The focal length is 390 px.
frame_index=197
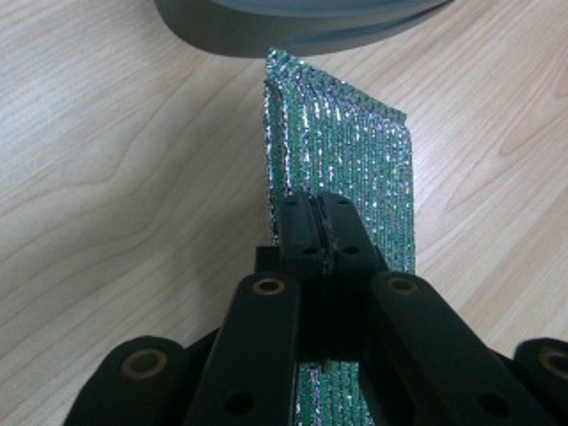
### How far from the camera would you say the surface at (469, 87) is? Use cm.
21.4

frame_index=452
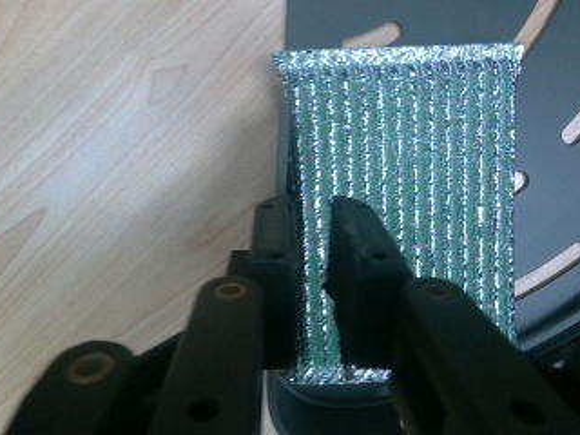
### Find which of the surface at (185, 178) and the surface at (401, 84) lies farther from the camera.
surface at (185, 178)

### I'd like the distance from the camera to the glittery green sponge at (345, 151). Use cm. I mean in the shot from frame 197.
15.4

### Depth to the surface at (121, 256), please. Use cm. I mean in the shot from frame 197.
15.7

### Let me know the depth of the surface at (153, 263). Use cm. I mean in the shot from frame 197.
16.1

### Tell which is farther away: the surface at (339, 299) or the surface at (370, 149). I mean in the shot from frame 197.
surface at (370, 149)

